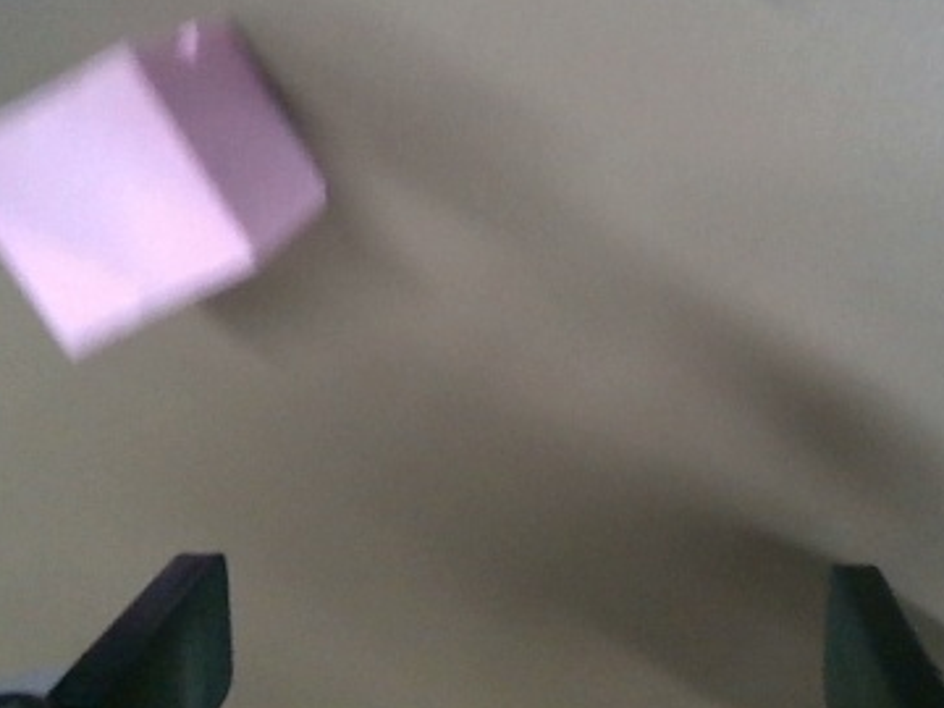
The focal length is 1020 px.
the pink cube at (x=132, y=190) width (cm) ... 8
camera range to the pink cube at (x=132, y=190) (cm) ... 25
